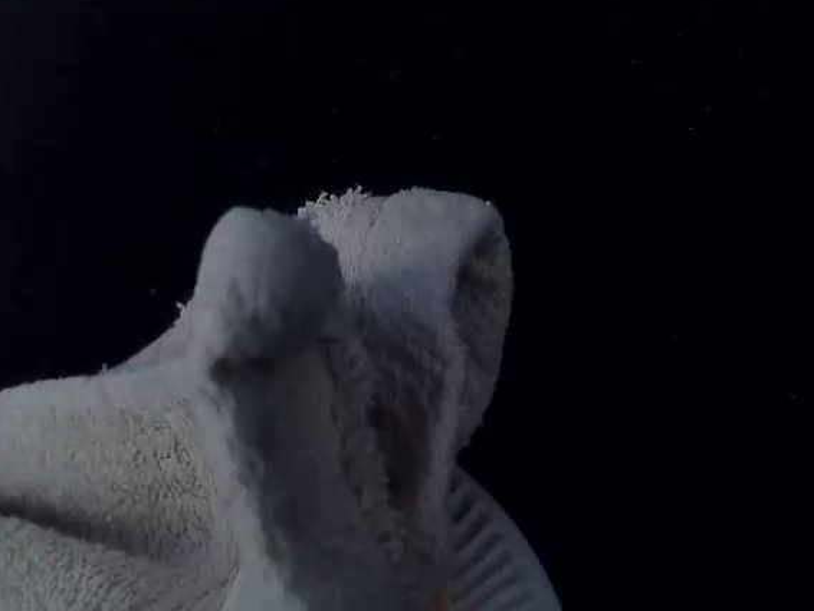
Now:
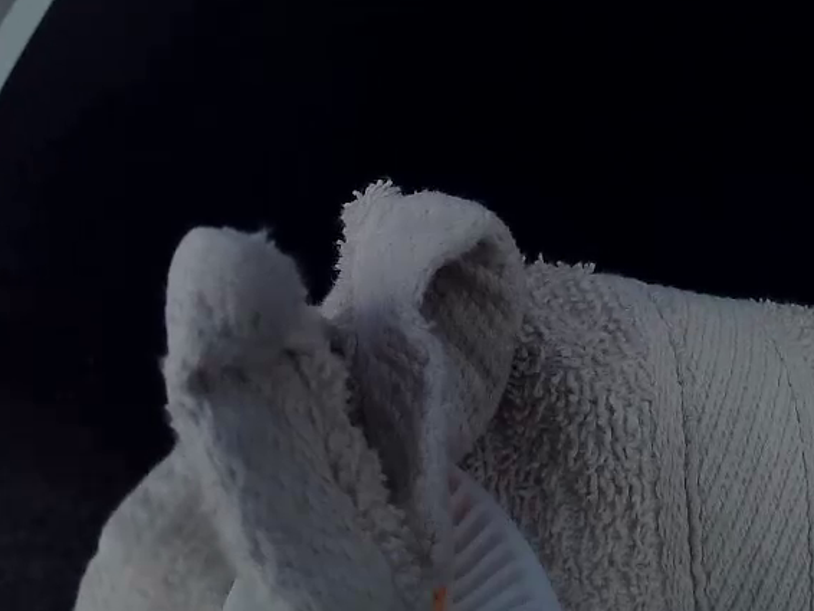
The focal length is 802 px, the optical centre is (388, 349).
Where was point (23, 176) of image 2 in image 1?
out of view
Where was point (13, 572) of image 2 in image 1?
out of view
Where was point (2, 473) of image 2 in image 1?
out of view
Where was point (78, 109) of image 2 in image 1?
out of view
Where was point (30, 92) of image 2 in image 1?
out of view
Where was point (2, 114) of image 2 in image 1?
out of view
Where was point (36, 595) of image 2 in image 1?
out of view
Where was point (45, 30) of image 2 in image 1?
out of view
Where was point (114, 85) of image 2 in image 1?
out of view
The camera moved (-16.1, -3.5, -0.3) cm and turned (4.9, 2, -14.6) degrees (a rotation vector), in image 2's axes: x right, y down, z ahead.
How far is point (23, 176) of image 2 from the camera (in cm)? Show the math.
Match in image 1: out of view, so can't triangulate
Depth by eye ≈ 46.2 cm
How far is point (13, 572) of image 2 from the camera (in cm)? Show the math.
Match in image 1: out of view, so can't triangulate
Depth by eye ≈ 31.7 cm
